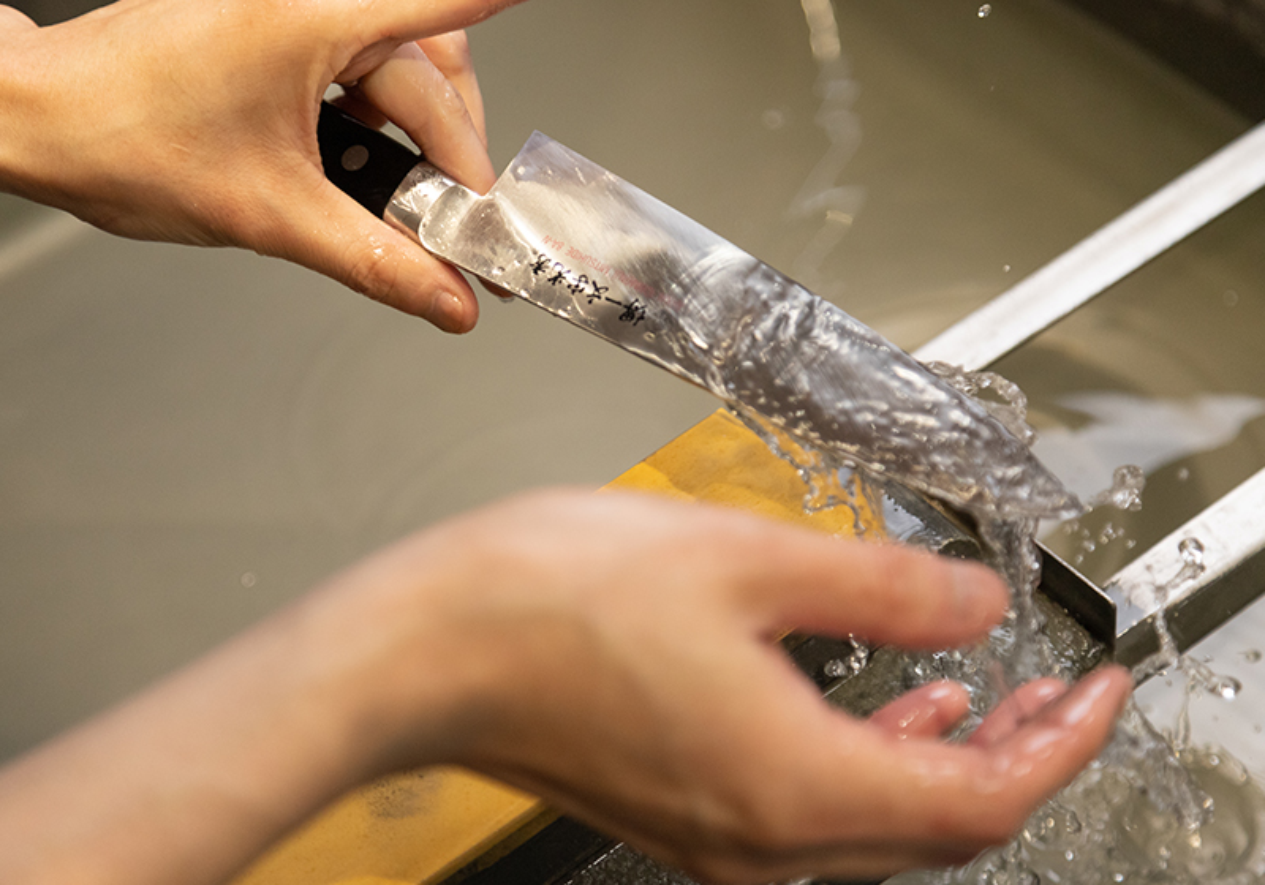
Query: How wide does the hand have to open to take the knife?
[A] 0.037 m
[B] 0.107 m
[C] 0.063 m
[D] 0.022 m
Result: [A] 0.037 m
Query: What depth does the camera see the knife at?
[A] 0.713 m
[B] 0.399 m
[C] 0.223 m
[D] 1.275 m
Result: [B] 0.399 m
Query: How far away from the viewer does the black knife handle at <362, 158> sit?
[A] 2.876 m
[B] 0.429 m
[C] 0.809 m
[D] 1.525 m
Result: [B] 0.429 m
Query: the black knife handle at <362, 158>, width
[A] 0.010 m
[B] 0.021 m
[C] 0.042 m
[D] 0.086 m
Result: [B] 0.021 m
